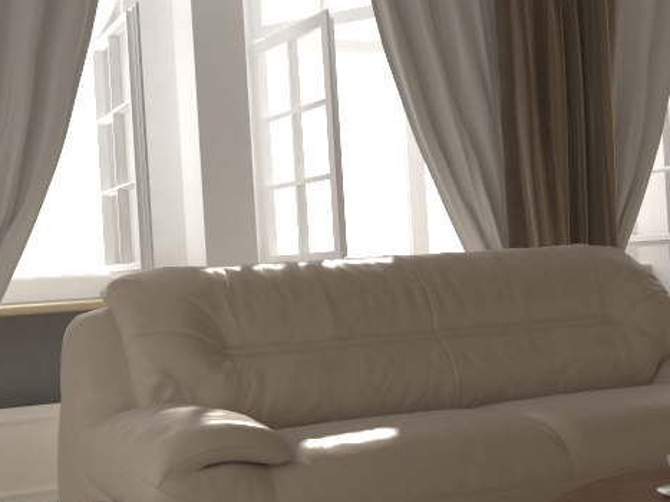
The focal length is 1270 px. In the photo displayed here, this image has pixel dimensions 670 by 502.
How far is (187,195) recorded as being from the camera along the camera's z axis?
470cm

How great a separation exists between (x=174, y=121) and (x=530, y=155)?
1.37 m

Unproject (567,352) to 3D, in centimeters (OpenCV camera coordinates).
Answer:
(68, 30, 374)

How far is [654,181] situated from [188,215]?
2119mm

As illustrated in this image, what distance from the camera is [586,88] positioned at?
4.82 m

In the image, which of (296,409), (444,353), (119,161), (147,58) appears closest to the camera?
(296,409)

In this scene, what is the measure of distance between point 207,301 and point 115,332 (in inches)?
10.4

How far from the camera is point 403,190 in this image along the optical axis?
5.50 meters

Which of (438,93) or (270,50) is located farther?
(270,50)

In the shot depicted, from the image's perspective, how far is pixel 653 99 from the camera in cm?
504

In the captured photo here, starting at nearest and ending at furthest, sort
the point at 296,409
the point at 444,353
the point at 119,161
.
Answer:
the point at 296,409
the point at 444,353
the point at 119,161

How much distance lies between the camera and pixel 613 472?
3132 mm

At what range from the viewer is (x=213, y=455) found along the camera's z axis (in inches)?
106

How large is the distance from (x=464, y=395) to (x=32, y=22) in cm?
174

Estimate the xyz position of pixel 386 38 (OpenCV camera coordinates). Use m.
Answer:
(0.18, -0.75, 4.52)

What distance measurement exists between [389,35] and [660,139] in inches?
62.9

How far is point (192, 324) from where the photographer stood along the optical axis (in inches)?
131

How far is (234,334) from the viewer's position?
3.40 meters

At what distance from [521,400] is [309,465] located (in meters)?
0.86

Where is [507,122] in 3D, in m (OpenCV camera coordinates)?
(0.63, -0.47, 4.64)

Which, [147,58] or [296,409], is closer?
[296,409]

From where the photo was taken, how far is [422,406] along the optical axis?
3539 millimetres

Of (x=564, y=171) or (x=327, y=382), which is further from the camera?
(x=564, y=171)
